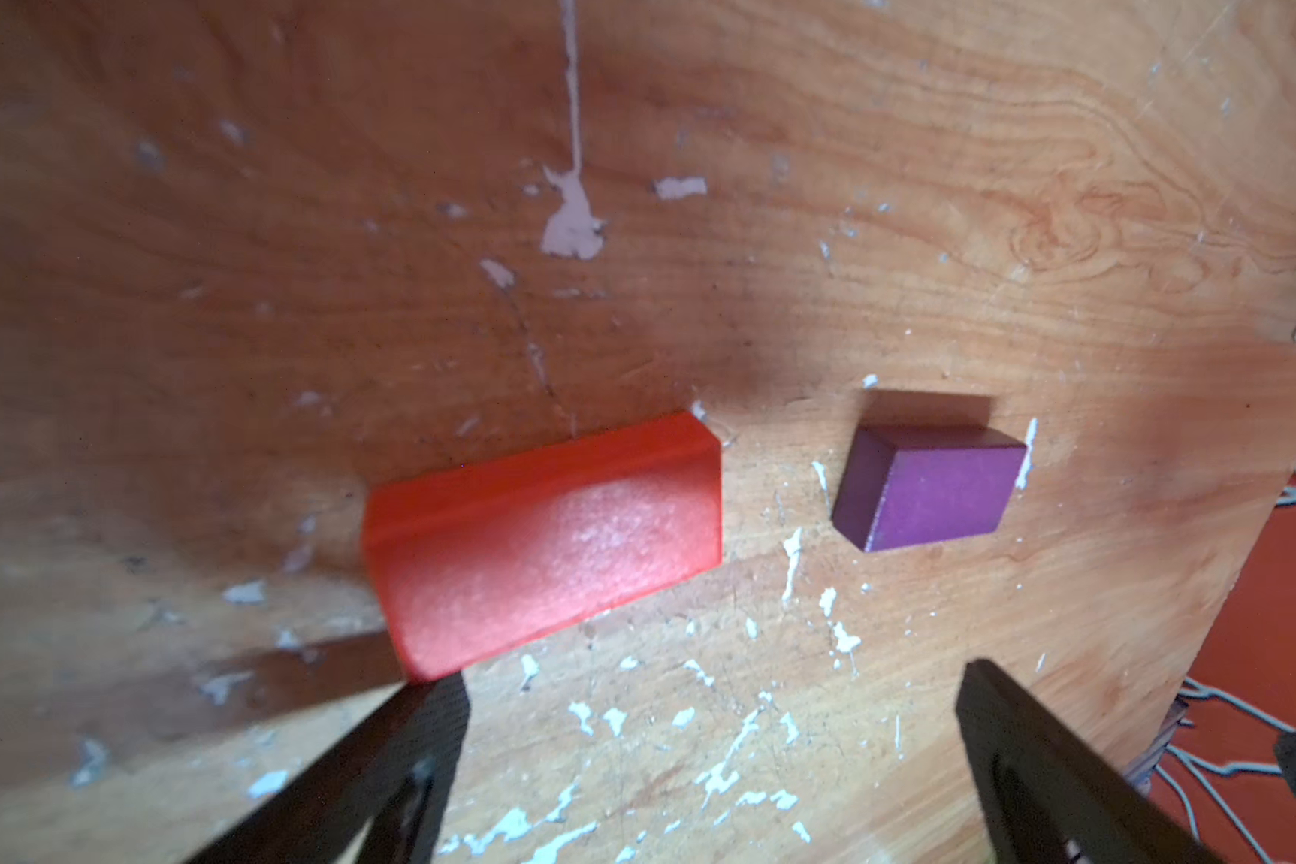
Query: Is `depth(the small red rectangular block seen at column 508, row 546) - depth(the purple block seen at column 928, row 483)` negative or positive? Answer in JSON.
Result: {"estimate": "negative"}
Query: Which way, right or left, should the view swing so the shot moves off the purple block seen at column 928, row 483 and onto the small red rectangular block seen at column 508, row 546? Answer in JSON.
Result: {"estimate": "left"}
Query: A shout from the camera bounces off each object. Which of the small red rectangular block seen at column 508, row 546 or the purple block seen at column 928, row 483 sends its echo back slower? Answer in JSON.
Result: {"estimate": "the purple block"}
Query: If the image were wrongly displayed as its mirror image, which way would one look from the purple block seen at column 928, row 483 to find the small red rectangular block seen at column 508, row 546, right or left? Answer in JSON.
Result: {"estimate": "right"}
